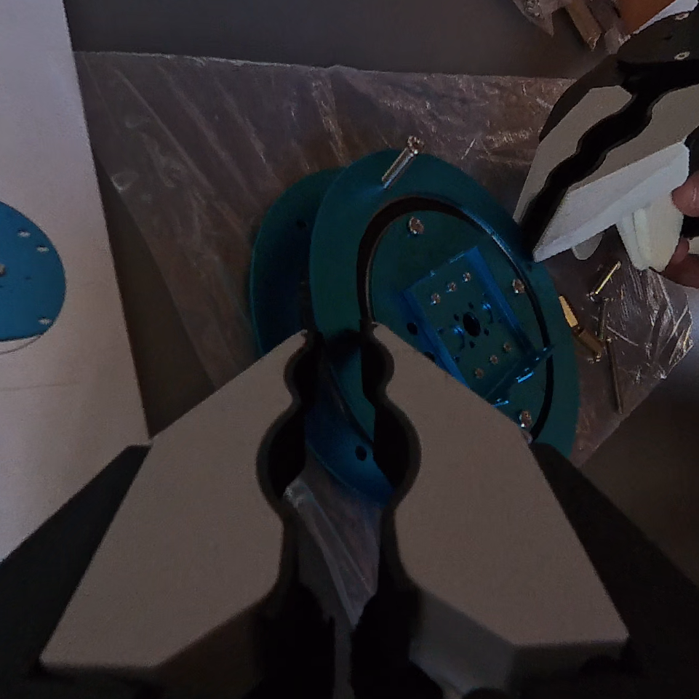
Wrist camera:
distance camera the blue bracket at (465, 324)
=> The z-distance from the camera to the blue bracket at (465, 324) is 19.1 centimeters.
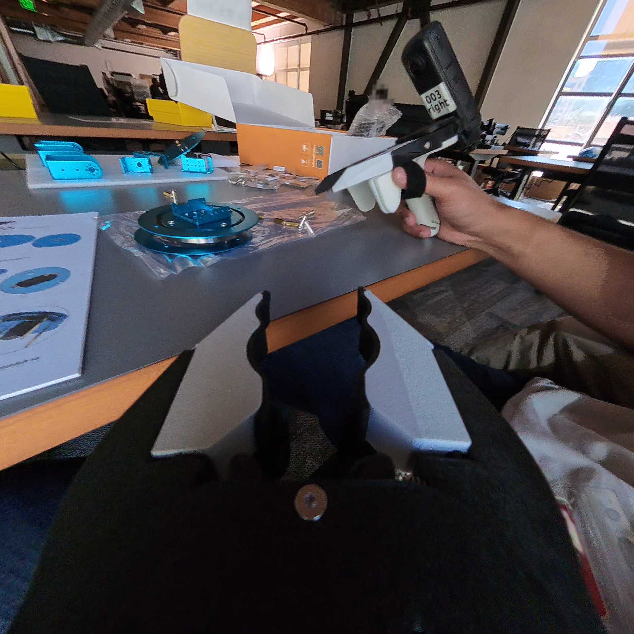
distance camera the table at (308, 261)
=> The z-distance from the camera to the table at (308, 261) is 26.9 centimeters.
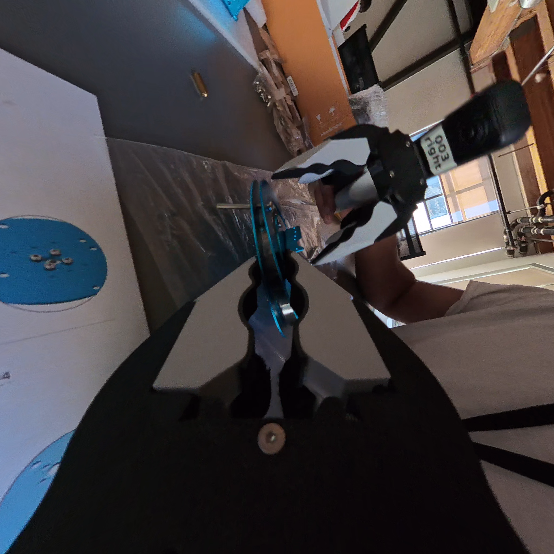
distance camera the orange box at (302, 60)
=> The z-distance from the camera to the orange box at (302, 60) is 40.3 centimeters.
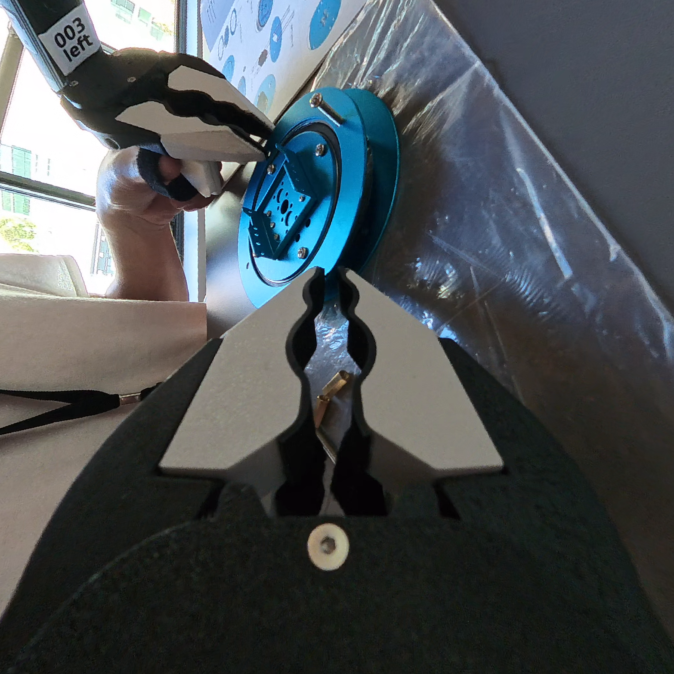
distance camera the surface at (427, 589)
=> The z-distance from the camera to the surface at (427, 589) is 4.8 centimeters.
